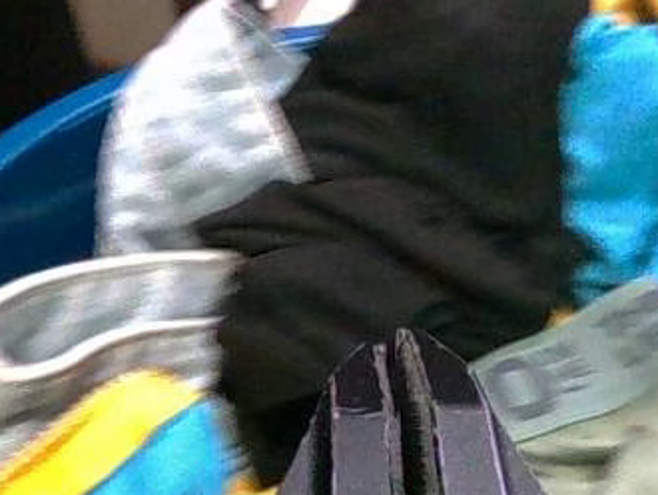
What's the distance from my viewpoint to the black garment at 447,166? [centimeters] 27.0 centimeters
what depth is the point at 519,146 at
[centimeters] 26.8 centimeters
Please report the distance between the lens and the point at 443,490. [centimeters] 7.6 centimeters
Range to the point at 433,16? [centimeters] 27.5 centimeters
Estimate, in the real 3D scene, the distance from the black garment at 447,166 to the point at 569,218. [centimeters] 4.6 centimeters
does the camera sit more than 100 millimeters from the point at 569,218 yes
